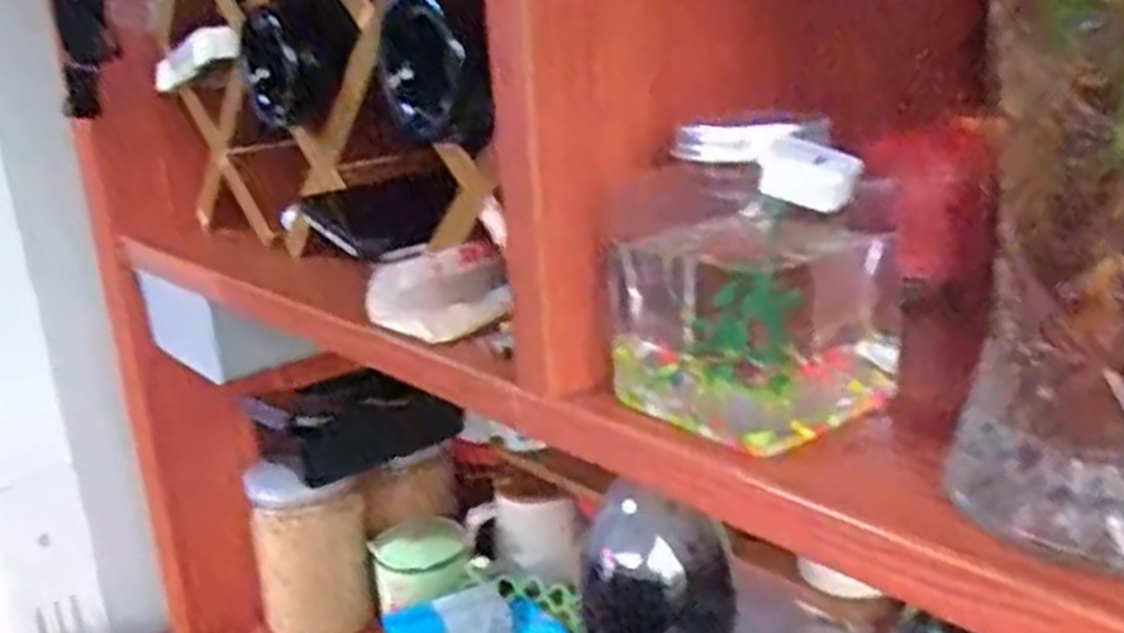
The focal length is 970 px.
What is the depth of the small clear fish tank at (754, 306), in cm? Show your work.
Opposite edges: (754, 118), (754, 455)
True size ≈ 12.5 cm
Apparent size = 455 − 118 = 337 px
Depth = focal length × true size ÷ apparent size = 970 × 12.5 ÷ 337 = 36.0 cm
